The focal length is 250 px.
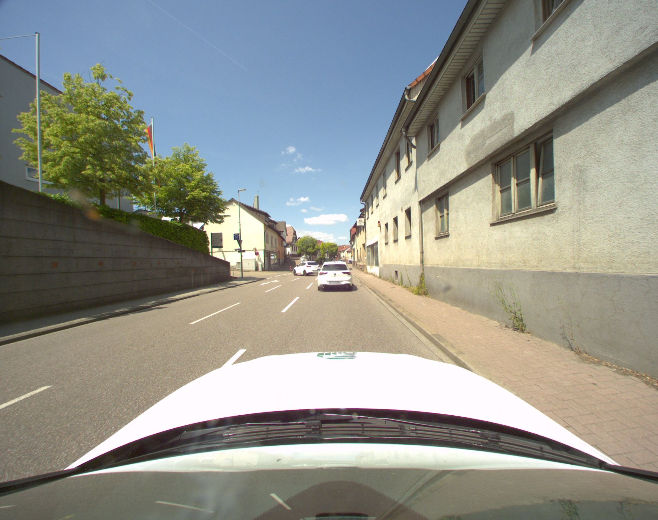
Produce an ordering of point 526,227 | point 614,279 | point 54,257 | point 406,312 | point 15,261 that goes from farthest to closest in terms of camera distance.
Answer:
point 54,257 > point 15,261 > point 406,312 > point 526,227 > point 614,279

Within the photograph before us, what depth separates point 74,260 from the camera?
8.47 m

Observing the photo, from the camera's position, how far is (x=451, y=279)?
22.0 feet

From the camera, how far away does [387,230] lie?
15.2 meters

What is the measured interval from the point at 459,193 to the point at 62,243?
12309 millimetres

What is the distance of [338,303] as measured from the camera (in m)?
8.44

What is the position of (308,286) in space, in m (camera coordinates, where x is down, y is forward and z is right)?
(1.59, 14.07, -1.43)

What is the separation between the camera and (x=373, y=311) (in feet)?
23.1

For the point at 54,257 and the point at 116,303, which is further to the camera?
the point at 116,303

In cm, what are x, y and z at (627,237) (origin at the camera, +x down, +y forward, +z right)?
(-23, 273, 326)

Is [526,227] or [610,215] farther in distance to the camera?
[526,227]

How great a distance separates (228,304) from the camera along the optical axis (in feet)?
28.4

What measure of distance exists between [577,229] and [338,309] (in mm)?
5507

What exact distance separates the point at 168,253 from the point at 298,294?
7.87 m

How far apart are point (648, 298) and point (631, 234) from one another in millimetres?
689

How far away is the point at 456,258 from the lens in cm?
644

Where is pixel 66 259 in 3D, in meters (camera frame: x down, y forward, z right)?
(0.05, 8.23, -8.92)

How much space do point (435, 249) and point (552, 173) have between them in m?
4.25

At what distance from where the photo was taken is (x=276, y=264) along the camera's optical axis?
154 ft

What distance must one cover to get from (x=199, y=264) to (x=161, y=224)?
3.42 meters

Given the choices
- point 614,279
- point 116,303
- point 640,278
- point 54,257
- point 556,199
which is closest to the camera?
point 640,278

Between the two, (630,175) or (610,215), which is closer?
(630,175)

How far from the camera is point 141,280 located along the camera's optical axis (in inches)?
445
